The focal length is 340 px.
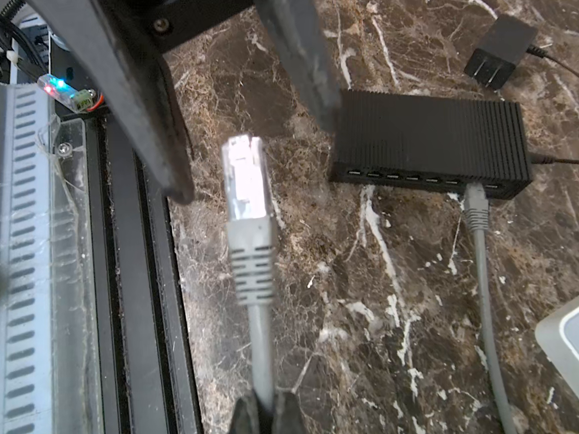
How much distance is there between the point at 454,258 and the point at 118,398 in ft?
0.81

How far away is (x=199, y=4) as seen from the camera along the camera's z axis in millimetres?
128

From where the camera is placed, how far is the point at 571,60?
0.33 meters

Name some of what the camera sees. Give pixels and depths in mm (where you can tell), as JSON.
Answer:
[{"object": "black switch", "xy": [429, 142], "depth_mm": 260}, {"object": "clear plug", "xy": [244, 178]}]

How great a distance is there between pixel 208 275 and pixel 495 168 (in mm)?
218

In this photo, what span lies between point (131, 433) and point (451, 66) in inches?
14.82

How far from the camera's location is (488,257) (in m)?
0.26

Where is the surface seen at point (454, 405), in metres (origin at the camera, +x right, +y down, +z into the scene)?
(0.102, 0.110, 0.217)

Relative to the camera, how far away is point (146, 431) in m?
0.20

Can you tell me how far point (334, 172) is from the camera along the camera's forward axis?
262 millimetres

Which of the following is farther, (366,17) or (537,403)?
(366,17)

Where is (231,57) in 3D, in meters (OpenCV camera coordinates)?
(-0.057, -0.143, 0.322)

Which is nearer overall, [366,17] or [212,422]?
[212,422]

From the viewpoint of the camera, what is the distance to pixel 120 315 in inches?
9.26

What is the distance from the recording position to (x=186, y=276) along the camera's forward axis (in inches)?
9.56

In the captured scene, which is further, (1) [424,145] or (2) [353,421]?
(1) [424,145]

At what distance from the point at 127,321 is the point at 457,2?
411mm

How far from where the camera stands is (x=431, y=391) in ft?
0.72
